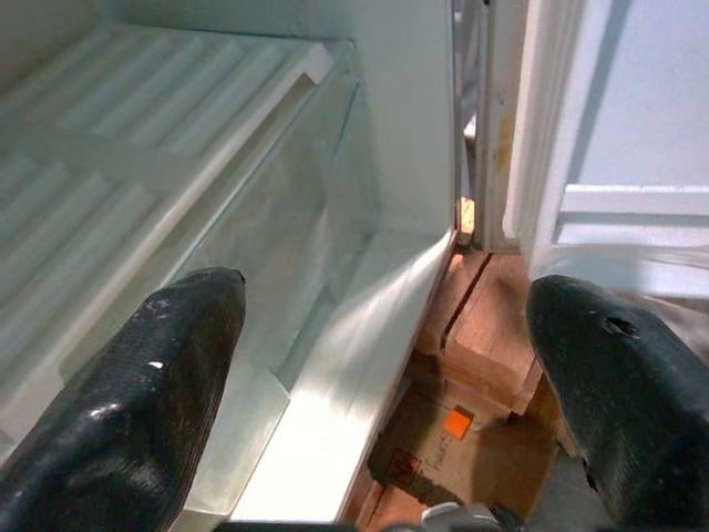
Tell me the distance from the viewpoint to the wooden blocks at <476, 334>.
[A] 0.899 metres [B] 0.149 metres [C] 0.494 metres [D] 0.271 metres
[C] 0.494 metres
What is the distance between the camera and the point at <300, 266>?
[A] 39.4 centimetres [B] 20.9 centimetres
[A] 39.4 centimetres
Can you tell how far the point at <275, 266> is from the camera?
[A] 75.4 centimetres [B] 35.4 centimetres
[B] 35.4 centimetres
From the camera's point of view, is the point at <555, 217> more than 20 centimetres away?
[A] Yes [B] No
[A] Yes
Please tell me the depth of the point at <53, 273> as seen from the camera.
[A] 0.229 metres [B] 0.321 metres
[A] 0.229 metres
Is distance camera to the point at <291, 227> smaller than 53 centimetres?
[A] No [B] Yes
[B] Yes
